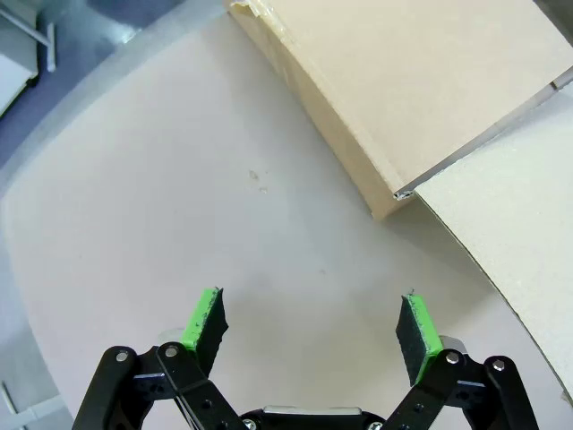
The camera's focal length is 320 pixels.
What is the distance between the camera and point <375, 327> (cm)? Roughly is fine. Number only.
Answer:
23
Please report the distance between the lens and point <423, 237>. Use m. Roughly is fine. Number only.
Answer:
0.23
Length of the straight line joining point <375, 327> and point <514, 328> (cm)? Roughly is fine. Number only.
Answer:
12
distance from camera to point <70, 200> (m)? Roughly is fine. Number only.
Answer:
0.29
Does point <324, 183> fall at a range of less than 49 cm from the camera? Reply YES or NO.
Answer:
YES
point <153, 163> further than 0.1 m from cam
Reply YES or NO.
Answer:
YES
